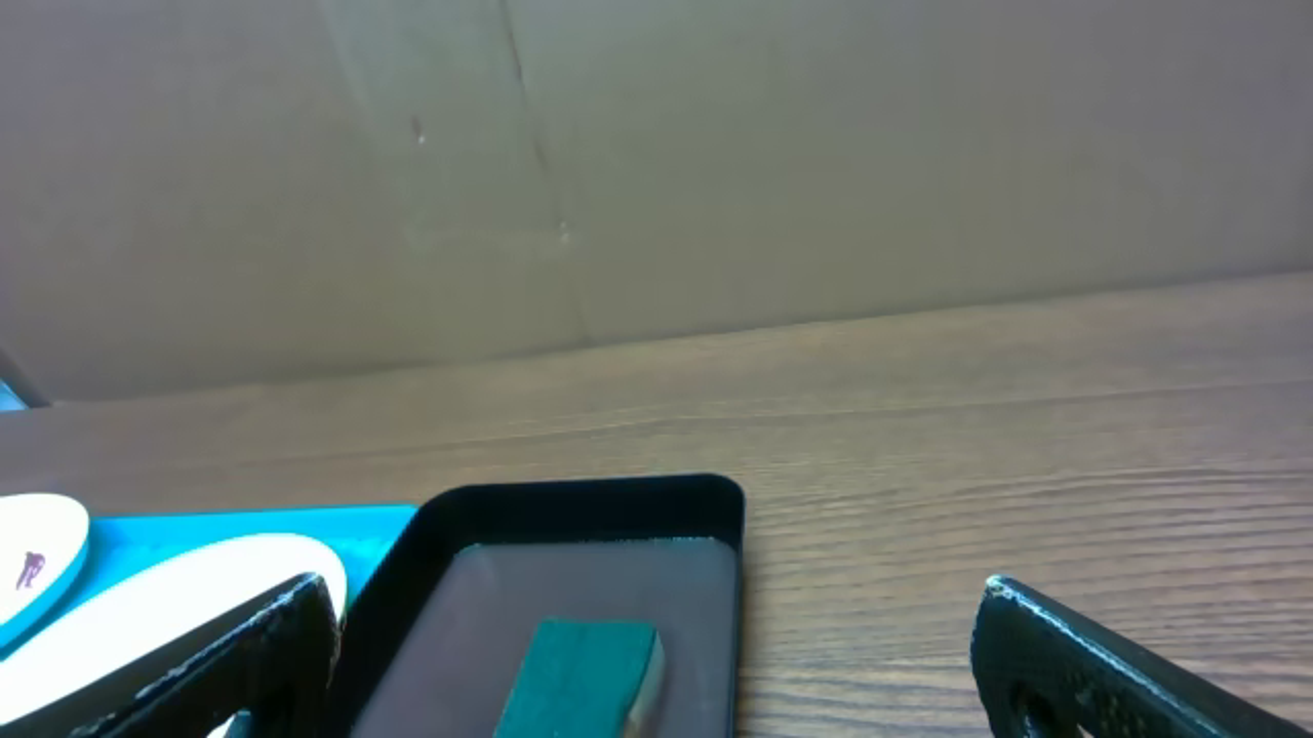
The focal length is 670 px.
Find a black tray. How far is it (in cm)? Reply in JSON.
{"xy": [659, 511], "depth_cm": 37.2}
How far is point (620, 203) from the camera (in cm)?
58.5
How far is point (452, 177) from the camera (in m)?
0.59
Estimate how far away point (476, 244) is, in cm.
62.2
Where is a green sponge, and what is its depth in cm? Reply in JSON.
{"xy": [585, 689], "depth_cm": 26.5}
